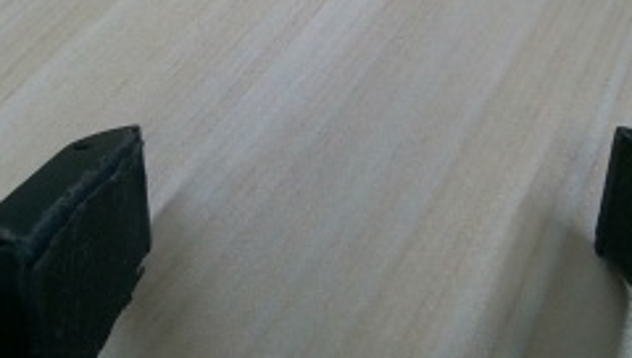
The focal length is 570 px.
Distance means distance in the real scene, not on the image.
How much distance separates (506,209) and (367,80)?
0.04 metres

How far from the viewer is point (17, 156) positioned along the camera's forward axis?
0.11 meters

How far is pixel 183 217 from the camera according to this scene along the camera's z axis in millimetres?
108

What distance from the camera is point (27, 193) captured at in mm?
67

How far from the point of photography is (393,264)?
0.10 metres

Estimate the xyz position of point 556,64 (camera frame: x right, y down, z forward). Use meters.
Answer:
(0.052, -0.025, 0.121)

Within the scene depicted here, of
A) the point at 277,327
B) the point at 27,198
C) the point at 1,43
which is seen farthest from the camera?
the point at 1,43

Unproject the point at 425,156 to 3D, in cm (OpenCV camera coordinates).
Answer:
(2.2, -0.5, 11.3)

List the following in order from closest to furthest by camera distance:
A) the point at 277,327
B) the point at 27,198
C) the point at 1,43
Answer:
the point at 27,198 < the point at 277,327 < the point at 1,43

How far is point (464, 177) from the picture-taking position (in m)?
0.11

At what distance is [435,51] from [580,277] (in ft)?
0.17

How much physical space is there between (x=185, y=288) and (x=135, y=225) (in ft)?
0.07

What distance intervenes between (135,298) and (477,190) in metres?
0.07

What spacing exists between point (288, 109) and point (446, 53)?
0.120ft

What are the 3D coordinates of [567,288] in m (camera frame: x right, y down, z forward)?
(0.045, 0.019, 0.103)

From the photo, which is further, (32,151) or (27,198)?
(32,151)

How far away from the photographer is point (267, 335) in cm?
10.1

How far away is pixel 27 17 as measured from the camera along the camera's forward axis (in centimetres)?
12.6

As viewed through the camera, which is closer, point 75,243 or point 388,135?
point 75,243

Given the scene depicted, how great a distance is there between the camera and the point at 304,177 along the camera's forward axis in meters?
0.11

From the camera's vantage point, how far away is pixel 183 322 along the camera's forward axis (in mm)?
101

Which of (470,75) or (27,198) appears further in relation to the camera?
(470,75)

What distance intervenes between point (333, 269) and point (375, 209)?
0.01 metres
